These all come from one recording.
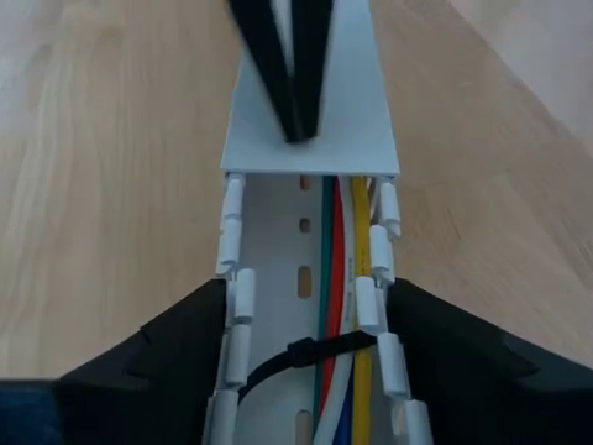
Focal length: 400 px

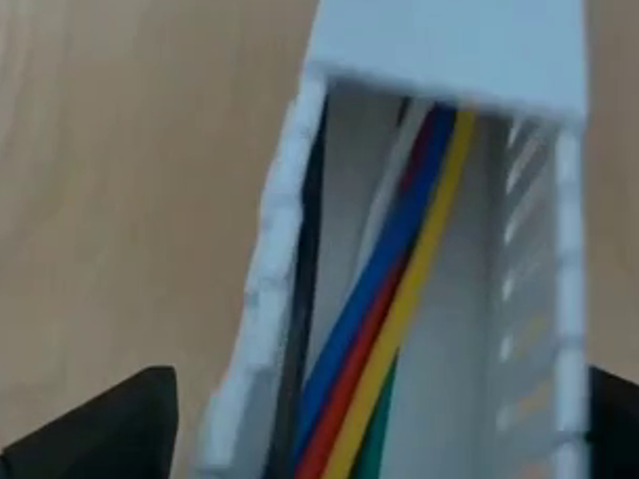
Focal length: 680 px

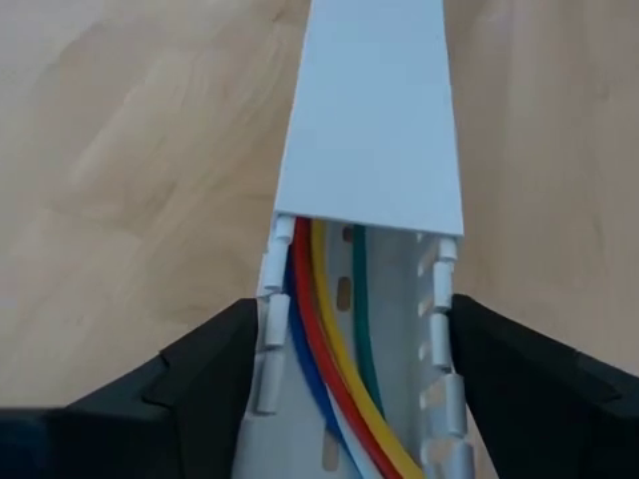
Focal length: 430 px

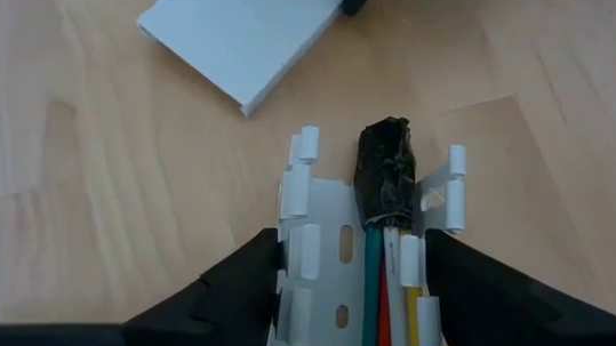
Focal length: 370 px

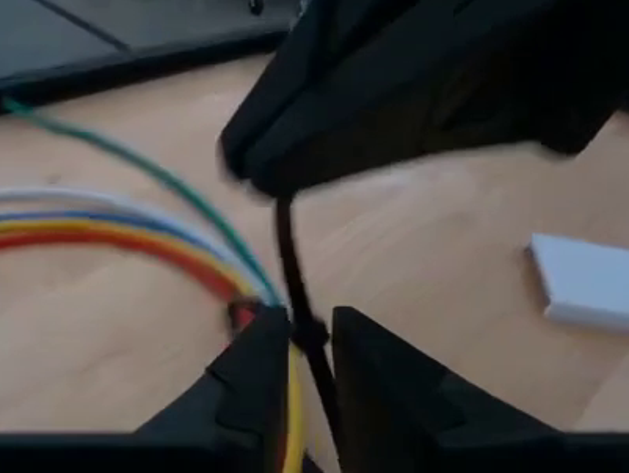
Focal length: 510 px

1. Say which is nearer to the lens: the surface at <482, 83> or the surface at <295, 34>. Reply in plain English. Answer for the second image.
Looking at the surface at <482, 83> and the surface at <295, 34>, what sits nearer the lens is the surface at <482, 83>.
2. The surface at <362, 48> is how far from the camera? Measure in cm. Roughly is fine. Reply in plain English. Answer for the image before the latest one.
As far as I can tell, the surface at <362, 48> is 14 cm from the camera.
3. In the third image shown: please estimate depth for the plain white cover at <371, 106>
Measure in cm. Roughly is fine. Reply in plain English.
Measured from the camera, the plain white cover at <371, 106> is 12 cm away.
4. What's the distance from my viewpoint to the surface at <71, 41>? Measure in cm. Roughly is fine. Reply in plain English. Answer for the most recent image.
The z-distance from the camera to the surface at <71, 41> is 233 cm.
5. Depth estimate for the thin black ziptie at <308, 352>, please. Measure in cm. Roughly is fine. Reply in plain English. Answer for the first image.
The depth of the thin black ziptie at <308, 352> is 12 cm.
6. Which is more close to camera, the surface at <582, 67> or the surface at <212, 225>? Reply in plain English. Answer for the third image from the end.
Between the surface at <582, 67> and the surface at <212, 225>, the lens is nearest to the surface at <212, 225>.
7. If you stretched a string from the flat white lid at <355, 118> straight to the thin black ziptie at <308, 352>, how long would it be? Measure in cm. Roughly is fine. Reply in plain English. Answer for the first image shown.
Measured point to point, the flat white lid at <355, 118> and the thin black ziptie at <308, 352> are 7 cm apart.
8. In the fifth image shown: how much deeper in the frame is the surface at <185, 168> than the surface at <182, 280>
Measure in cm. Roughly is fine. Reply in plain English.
Behind the surface at <182, 280>, at a greater camera distance, sits the surface at <185, 168>, by 7 cm.
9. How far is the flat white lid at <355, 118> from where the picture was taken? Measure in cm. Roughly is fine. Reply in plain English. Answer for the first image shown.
As far as I can tell, the flat white lid at <355, 118> is 13 cm from the camera.
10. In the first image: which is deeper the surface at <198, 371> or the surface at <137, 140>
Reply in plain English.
When the surface at <198, 371> and the surface at <137, 140> are compared by camera distance, the farther is the surface at <137, 140>.
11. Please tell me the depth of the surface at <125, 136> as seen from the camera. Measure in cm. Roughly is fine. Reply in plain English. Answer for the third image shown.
The depth of the surface at <125, 136> is 16 cm.
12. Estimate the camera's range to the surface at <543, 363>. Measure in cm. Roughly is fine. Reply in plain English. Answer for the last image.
The surface at <543, 363> appears at a camera distance of 21 cm.
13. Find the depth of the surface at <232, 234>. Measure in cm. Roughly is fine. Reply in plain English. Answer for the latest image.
The surface at <232, 234> appears at a camera distance of 24 cm.
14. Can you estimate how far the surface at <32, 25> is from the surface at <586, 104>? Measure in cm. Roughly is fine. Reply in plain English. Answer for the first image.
The 3D distance between the surface at <586, 104> and the surface at <32, 25> comes to 34 cm.
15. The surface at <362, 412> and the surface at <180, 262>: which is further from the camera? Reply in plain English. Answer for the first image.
Given the surface at <362, 412> and the surface at <180, 262>, the farther one from the lens is the surface at <180, 262>.
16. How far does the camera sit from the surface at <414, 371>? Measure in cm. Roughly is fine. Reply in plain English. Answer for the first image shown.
Measured from the camera, the surface at <414, 371> is 9 cm away.
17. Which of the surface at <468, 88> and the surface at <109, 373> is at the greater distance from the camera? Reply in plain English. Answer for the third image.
Between the surface at <109, 373> and the surface at <468, 88>, the one that lies farther from the camera is the surface at <468, 88>.
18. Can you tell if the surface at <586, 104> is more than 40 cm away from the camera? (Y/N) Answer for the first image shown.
N
